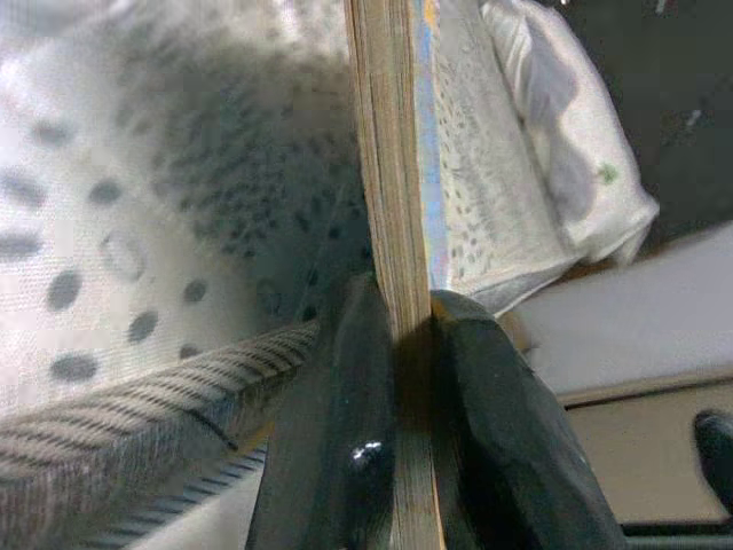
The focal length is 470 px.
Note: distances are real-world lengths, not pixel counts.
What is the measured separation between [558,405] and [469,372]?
0.044 feet

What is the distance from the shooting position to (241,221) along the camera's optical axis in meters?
0.13

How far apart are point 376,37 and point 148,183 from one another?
0.07m

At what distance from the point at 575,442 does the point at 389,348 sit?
0.094 ft

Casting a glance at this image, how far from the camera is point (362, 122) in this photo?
79mm

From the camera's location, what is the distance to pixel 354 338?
0.234 ft

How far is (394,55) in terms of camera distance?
76mm

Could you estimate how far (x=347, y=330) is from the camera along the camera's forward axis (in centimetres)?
7.3

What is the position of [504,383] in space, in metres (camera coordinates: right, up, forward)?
(0.019, -0.015, 0.065)

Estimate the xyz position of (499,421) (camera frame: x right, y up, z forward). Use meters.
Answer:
(0.017, -0.019, 0.060)

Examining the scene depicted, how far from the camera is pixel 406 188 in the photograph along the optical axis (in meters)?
0.08

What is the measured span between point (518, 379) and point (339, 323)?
28 millimetres

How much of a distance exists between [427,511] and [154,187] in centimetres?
9.7

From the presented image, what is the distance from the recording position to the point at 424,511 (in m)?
0.09

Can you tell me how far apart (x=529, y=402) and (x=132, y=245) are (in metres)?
0.09

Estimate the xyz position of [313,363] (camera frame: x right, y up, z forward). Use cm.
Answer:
(-0.9, -1.3, 7.0)

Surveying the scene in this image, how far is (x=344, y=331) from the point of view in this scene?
0.239 ft

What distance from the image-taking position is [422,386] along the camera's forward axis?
86mm
